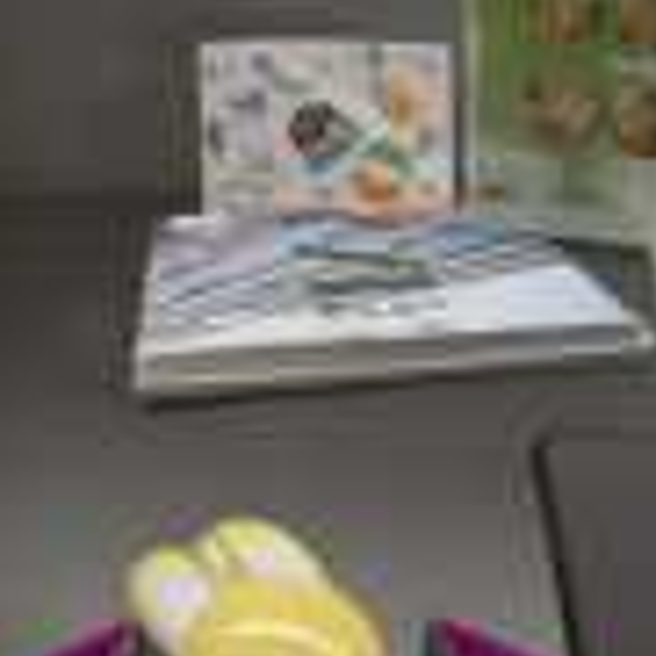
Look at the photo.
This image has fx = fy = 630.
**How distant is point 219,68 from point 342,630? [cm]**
I get 46 cm.

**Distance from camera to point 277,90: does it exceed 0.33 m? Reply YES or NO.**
YES

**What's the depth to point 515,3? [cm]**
The camera is 42 cm from point 515,3.

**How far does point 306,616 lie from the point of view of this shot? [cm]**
The camera is 15 cm from point 306,616.

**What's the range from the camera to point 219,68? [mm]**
496 mm from the camera.

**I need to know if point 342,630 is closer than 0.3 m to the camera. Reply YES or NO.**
YES

